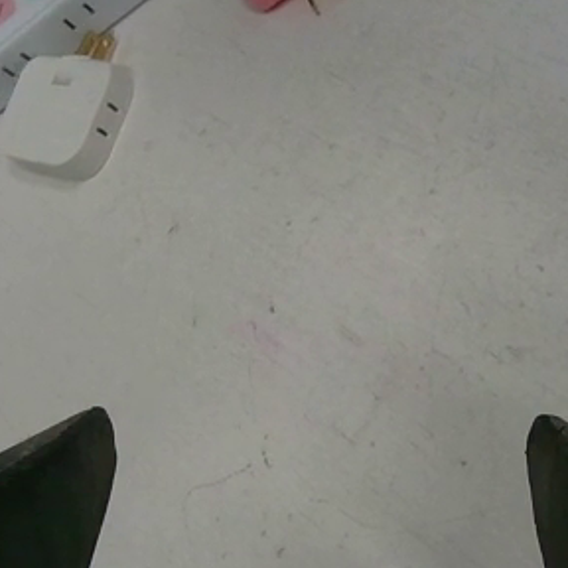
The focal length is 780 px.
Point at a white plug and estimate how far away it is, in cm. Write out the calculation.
Location: (68, 107)
Edges: (46, 173), (84, 57)
Span in the image = √((84 − 46)² + (173 − 57)²) = 122 px
Actual span ≈ 5.9 cm
Depth = focal length × actual span / span in the image = 780 × 5.9 / 122 = 37.7 cm
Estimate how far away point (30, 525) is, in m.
0.111
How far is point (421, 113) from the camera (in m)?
0.287
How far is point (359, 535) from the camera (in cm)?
25.6
